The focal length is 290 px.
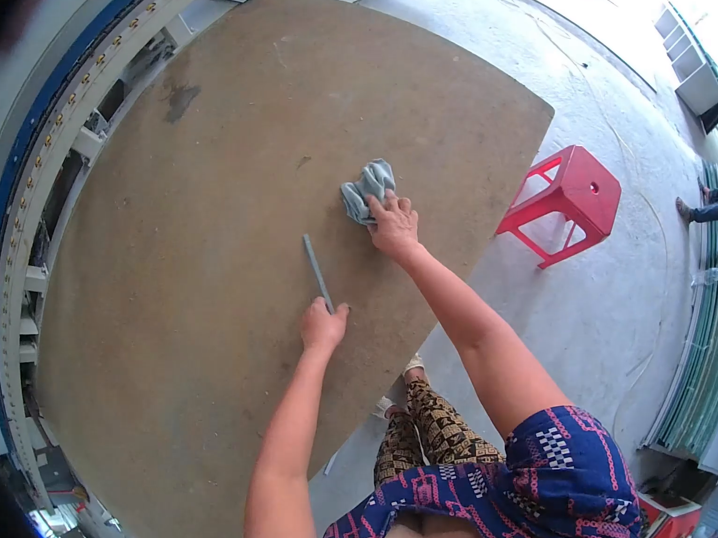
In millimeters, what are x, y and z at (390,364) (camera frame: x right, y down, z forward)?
(59, 191, 547)

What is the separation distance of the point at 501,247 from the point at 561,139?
0.81 meters

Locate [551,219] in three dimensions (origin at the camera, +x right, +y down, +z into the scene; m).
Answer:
(0.925, -0.230, 1.143)

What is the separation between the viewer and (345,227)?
58.3 cm

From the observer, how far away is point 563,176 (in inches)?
27.59

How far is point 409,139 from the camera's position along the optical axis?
586 mm

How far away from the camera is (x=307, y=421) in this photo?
1.135 ft

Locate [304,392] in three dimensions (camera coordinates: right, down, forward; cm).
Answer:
(-7.8, 17.1, 36.8)

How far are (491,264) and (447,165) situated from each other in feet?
2.31

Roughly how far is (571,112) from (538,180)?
2.279 ft

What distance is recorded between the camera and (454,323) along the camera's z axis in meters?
0.36

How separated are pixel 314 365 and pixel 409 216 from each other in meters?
0.31

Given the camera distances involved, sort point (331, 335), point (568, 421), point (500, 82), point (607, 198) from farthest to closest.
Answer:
1. point (607, 198)
2. point (500, 82)
3. point (331, 335)
4. point (568, 421)

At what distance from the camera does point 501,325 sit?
0.29m

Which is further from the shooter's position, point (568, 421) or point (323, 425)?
point (323, 425)

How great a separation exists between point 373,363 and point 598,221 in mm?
831

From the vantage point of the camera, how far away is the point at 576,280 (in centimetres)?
112.8

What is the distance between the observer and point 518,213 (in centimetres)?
94.1

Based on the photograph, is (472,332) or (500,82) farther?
(500,82)

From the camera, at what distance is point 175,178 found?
2.035 feet

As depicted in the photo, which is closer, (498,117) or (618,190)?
(498,117)

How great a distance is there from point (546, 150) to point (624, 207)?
702 mm

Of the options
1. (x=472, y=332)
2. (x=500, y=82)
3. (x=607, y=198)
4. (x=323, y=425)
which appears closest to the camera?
(x=472, y=332)
